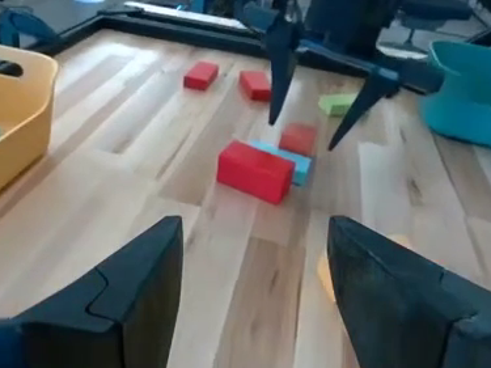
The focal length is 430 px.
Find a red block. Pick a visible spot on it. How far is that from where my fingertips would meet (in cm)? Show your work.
Where the fingertips would meet: at (260, 237), depth ≈ 11.0 cm
Red block: at (254, 172), depth ≈ 35.4 cm
Ahead = object depth - fingertip depth = 35.4 - 11.0 = 24.4 cm
Right of the fingertips ≈ 1.7 cm
Down from the fingertips ≈ -1.2 cm
Total distance = sqrt(ahead^2 + right^2 + down^2) = sqrt(24.4^2 + 1.7^2 + (-1.2)^2) = 24.5 cm
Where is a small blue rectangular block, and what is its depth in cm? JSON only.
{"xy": [301, 161], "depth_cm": 39.0}
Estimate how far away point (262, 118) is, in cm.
49.0
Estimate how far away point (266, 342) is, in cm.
25.1
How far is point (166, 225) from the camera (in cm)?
9.8
